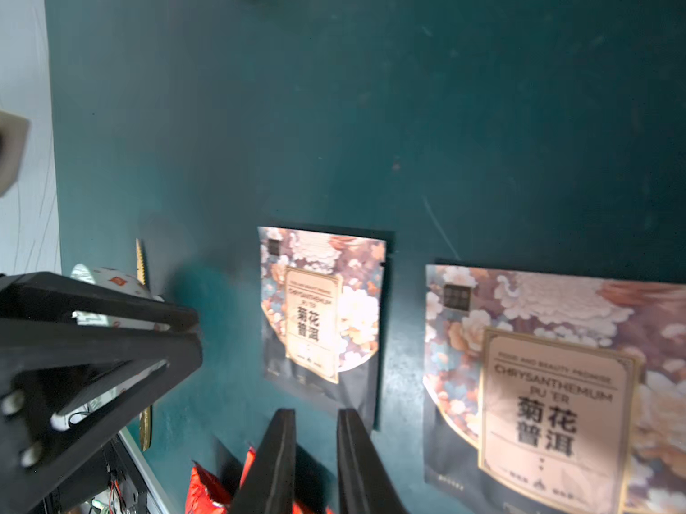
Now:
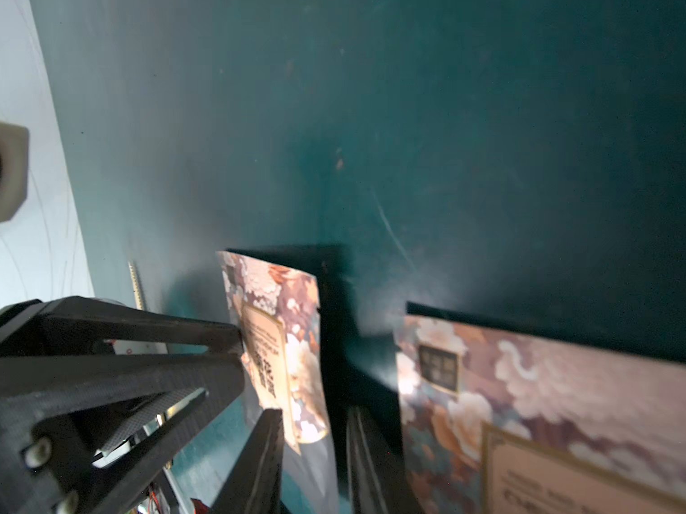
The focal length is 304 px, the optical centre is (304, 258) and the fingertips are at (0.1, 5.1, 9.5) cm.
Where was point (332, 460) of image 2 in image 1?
[372, 376]
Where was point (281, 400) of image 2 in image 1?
[326, 340]
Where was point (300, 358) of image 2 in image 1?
[354, 304]
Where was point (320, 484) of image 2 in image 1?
[355, 397]
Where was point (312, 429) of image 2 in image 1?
[356, 356]
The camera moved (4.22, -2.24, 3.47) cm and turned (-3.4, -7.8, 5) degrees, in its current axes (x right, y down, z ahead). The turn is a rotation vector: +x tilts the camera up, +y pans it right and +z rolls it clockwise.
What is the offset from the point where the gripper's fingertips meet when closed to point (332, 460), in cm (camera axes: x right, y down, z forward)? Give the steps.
Match in image 1: (372, 376)
Lens distortion: small
With the camera's turn undone = (372, 376) rotated by (3.4, 7.8, -5) degrees = (425, 352)
Shift in y = 352 - 460 = -108 px
Pixels from centre = 352 - 258 = 94 px
Depth = (focal length * move down - pixels from centre * move ahead) / shift = (304 * (-2.24) - 94 * 3.47) / (-108) = (-680.96 - 326.18) / (-108) = -1007.14 / (-108) = 9.3 cm
Right of the camera ≈ 0.9 cm
Down from the camera ≈ 5.8 cm
From the fingertips = (right, down, depth) - fingertips = (0.9, 5.8, 9.3) - (0.1, 5.1, 9.5) = (0.8, 0.7, -0.2) cm
Would closing now pinch that exact spot? yes
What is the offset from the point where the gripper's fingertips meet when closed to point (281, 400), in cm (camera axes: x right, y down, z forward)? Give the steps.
Match in image 1: (326, 340)
Lens distortion: small
With the camera's turn undone = (326, 340) rotated by (3.4, 7.8, -5) degrees = (374, 318)
Shift in x = 374 - 281 = 93 px
Pixels from centre = 374 - 304 = 70 px
Depth = (focal length * move right - pixels from centre * move ahead) / shift = (304 * 4.22 - 70 * 3.47) / 93 = (1282.88 - 242.9) / 93 = 1039.98 / 93 = 11.2 cm
Right of the camera ≈ -0.8 cm
Down from the camera ≈ 4.9 cm
From the fingertips = (right, down, depth) - fingertips = (-0.8, 4.9, 11.2) - (0.1, 5.1, 9.5) = (-0.9, -0.2, 1.7) cm
Would closing now pinch that exact spot? no
